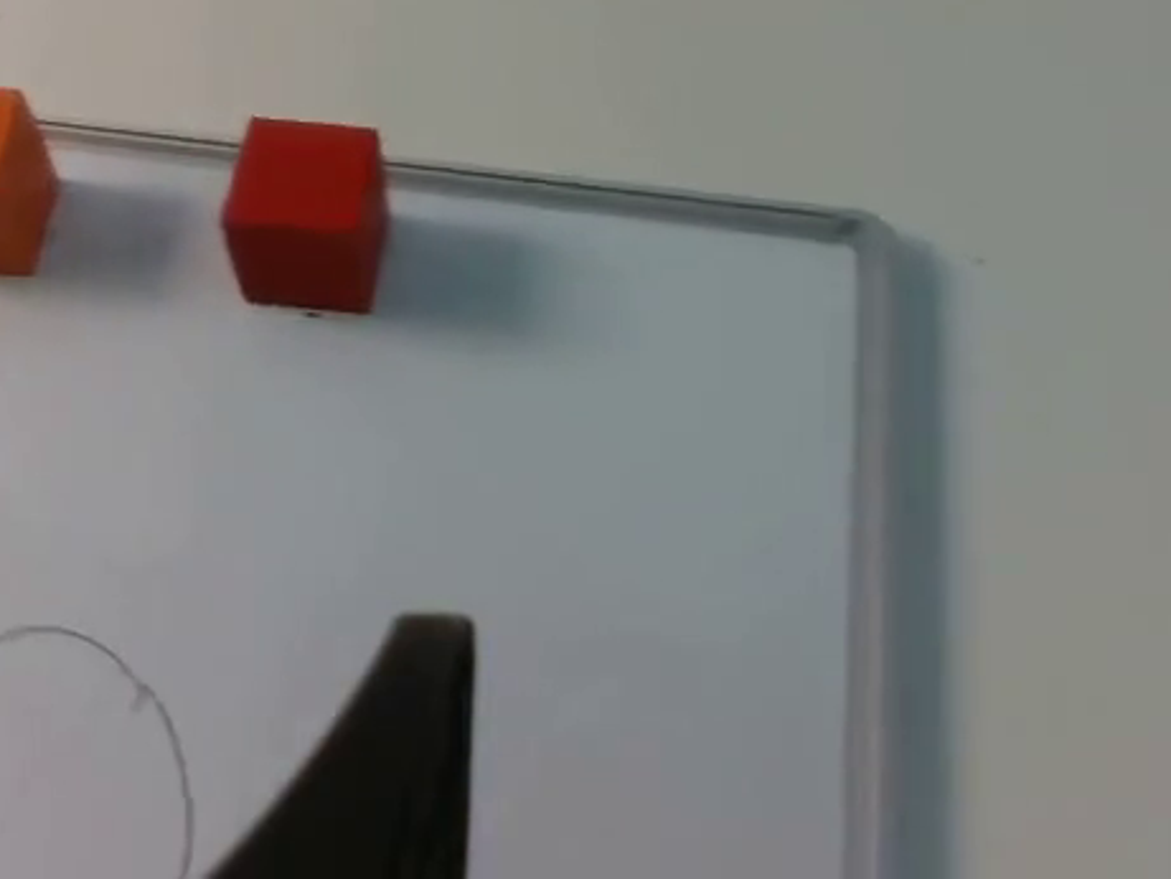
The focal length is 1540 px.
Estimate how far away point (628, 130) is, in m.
0.627
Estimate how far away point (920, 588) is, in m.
0.512
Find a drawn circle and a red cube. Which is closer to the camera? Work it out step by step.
Drawn circle: pixel (39, 765), depth ~ 48.1 cm
Red cube: pixel (303, 212), depth ~ 53.4 cm
Depths: 48.1 < 53.4
Closer: drawn circle
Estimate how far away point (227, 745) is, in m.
0.483
